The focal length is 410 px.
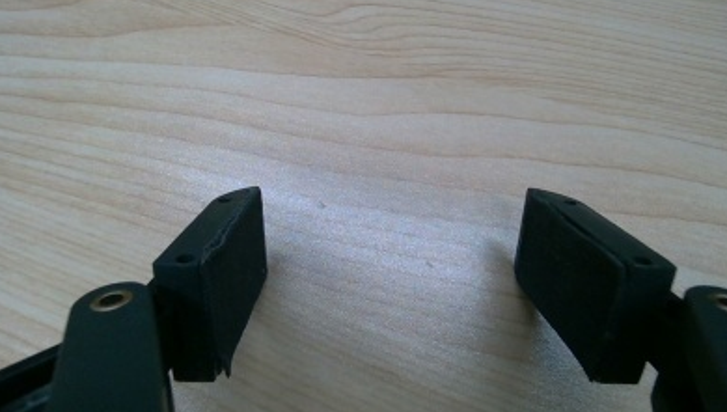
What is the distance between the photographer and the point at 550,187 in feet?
0.39

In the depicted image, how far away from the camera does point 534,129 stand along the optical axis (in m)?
0.13

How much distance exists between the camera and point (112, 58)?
0.14 meters

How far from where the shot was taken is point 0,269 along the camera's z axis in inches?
4.07

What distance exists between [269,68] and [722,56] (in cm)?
16.1

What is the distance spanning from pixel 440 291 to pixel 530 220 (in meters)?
0.03

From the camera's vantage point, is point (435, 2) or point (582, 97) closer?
point (582, 97)

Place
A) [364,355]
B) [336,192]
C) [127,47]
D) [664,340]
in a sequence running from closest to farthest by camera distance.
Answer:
[664,340] < [364,355] < [336,192] < [127,47]

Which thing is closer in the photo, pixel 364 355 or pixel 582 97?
pixel 364 355

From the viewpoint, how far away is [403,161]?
0.397 feet

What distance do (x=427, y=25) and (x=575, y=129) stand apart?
0.213 ft

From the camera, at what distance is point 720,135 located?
0.419 ft

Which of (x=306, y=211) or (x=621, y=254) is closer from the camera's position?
(x=621, y=254)

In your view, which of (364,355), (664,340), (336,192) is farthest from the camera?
(336,192)

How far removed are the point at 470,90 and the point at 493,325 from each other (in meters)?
0.08

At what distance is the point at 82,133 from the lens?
12.5 cm

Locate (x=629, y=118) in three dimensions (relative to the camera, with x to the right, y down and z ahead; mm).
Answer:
(86, -28, 131)

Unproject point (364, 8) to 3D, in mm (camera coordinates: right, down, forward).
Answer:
(0, -76, 155)

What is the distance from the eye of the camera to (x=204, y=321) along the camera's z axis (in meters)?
0.06

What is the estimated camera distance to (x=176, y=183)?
11.6 cm

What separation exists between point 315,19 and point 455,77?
5.7 centimetres

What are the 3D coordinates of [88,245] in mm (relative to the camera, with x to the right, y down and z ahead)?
(-73, 10, 107)

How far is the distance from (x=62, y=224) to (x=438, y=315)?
0.341 ft
